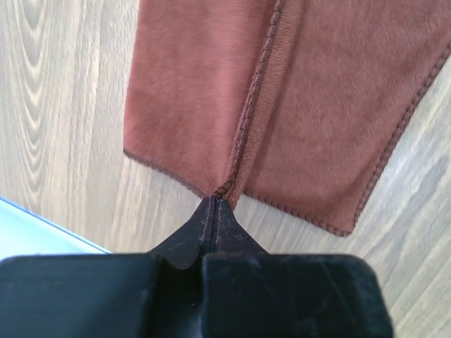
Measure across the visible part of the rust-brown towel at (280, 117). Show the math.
Real size ≈ 18.2 cm
Endpoints: (125, 117), (409, 117)
Apparent size = 409 - 125 = 284 px
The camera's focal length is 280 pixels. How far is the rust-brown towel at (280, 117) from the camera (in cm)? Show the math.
Depth = focal length * real size / apparent size = 280 * 18.2 / 284 = 17.9 cm
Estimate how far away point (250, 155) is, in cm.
16.3
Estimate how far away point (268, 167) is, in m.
0.18
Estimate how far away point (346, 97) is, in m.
0.16
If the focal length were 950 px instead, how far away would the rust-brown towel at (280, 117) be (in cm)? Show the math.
Depth = focal length * real size / apparent size = 950 * 18.2 / 284 = 60.9 cm
